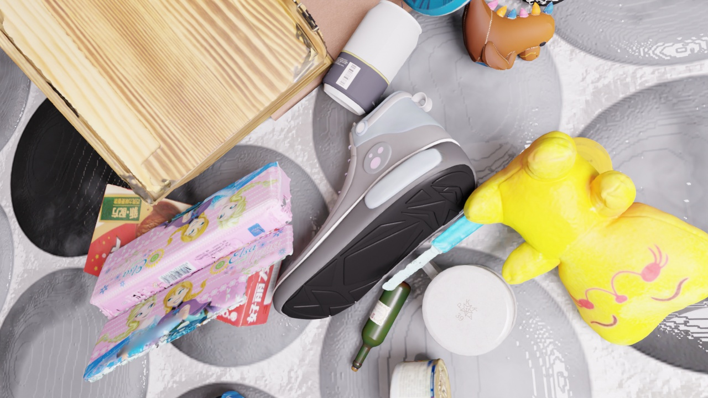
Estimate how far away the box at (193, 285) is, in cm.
49.0
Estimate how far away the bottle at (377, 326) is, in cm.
52.6
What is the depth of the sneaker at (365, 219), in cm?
53.7
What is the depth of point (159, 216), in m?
0.572
